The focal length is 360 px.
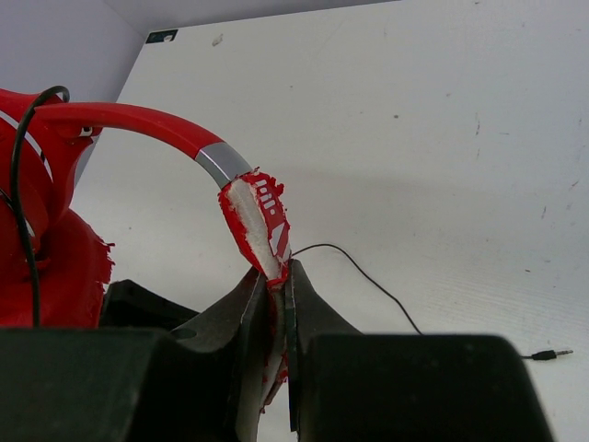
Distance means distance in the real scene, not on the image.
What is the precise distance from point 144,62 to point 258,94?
410mm

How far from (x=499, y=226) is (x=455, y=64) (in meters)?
0.248

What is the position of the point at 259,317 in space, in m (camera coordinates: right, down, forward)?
(-0.010, 0.027, 0.107)

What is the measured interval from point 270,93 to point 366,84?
183 mm

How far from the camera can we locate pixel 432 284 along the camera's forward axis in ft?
1.404

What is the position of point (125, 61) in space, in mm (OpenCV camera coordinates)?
(-436, -426, 920)

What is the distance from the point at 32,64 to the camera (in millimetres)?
754

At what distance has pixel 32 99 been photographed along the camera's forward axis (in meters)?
0.135

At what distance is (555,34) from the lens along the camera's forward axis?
1.505ft

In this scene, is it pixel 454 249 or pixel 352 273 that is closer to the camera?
pixel 454 249

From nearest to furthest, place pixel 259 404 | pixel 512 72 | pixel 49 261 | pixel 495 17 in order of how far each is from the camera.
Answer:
pixel 259 404 → pixel 49 261 → pixel 512 72 → pixel 495 17

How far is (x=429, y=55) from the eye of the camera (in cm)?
53.2

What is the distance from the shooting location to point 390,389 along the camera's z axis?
3.2 centimetres

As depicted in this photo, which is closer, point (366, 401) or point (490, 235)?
point (366, 401)

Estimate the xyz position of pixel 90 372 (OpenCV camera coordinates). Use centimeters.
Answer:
(-1.9, 1.3, 3.3)

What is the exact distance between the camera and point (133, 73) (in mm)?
896

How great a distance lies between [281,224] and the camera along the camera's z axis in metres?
0.125

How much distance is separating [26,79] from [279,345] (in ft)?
2.985

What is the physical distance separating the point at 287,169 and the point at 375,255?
20.5 centimetres

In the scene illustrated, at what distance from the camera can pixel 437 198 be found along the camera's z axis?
1.505 feet

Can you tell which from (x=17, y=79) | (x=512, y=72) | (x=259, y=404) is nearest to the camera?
(x=259, y=404)

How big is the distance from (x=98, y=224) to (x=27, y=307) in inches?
26.27

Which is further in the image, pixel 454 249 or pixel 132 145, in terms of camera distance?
pixel 132 145
